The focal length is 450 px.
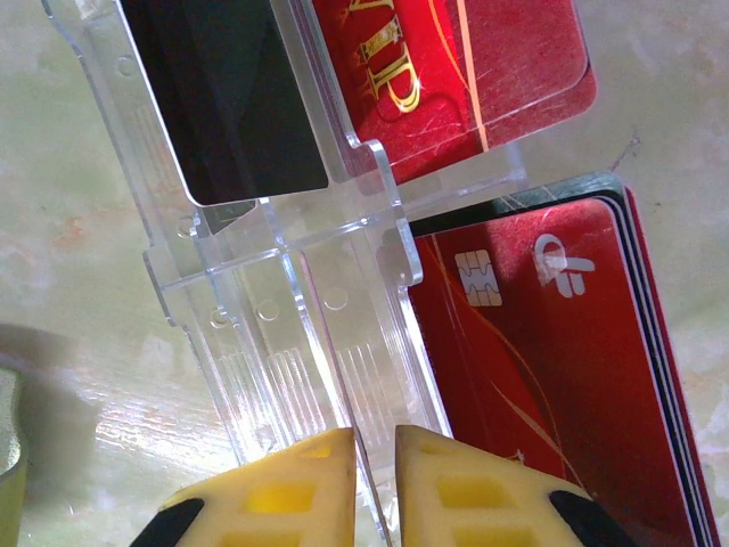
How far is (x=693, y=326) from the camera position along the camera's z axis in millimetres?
182

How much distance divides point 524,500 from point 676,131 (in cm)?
17.2

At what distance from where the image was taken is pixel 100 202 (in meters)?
0.17

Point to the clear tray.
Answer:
[285, 342]

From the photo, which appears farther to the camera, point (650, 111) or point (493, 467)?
point (650, 111)

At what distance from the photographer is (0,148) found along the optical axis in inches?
6.47

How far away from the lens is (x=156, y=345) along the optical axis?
175 millimetres

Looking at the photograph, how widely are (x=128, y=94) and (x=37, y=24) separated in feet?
0.13

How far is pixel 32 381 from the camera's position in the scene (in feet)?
0.57

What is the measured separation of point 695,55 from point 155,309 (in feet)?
0.76

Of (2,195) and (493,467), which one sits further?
(2,195)

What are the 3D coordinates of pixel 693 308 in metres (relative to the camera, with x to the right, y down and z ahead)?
(0.135, 0.014, 0.181)

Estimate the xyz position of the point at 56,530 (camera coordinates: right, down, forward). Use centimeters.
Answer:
(-13.0, 10.7, 18.3)

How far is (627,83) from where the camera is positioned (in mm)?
169

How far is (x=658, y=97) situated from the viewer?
0.560 ft

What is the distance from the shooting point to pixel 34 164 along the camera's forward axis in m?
0.17

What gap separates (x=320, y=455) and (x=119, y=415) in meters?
0.14
